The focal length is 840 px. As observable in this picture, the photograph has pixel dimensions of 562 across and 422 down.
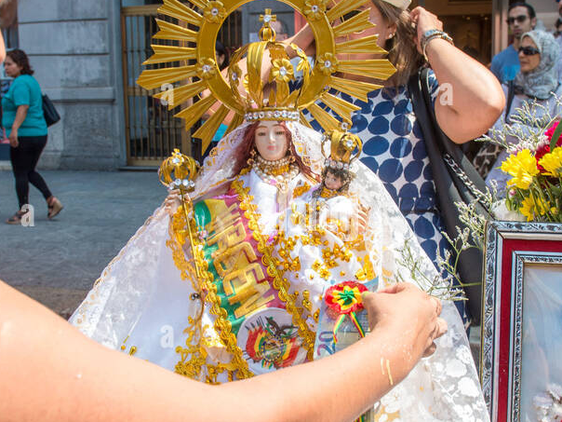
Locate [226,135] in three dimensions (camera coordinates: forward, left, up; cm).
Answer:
(202, 13, 18)

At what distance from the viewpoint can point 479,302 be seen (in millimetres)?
2717

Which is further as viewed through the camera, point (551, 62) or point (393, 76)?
point (551, 62)

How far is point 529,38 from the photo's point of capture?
587 centimetres

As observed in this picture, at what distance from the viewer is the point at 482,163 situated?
3.70m

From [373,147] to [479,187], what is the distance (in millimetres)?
376

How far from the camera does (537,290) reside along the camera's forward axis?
187 centimetres

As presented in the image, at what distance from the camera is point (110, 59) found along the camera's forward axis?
39.7 feet

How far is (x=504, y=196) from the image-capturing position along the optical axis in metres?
2.12

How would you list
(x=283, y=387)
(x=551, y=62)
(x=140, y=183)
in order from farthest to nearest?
(x=140, y=183) → (x=551, y=62) → (x=283, y=387)

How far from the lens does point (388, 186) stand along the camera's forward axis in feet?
8.45

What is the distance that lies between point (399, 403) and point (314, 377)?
2.95ft

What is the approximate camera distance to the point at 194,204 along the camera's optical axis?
1.95 meters

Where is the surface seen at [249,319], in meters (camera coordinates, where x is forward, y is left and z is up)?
(1.87, 0.07, -0.24)

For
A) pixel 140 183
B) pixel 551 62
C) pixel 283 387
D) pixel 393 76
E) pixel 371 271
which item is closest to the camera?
pixel 283 387

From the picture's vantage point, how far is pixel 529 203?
1.99m

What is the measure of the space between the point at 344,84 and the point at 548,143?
52cm

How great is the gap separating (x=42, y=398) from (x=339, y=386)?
0.34 metres

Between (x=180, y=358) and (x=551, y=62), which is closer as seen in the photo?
(x=180, y=358)

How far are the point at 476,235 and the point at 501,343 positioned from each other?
1.05 feet

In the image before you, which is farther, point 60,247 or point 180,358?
point 60,247

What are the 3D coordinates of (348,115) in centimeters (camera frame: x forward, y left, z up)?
(194, -16, 22)

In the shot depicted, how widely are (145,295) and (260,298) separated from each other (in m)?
0.30
